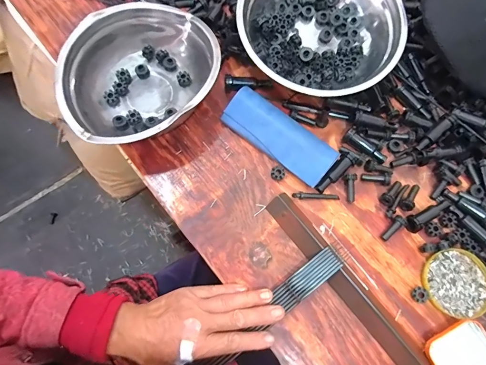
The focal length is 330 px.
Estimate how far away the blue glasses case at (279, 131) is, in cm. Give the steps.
Edge pixels: (230, 101), (327, 171)
Real size ~ 16.4 cm
Apparent size = sqrt((327 - 230)**2 + (171 - 101)**2) = 120 px
Distance from the camera = focal length * real size / apparent size = 330 * 16.4 / 120 = 45.1 cm
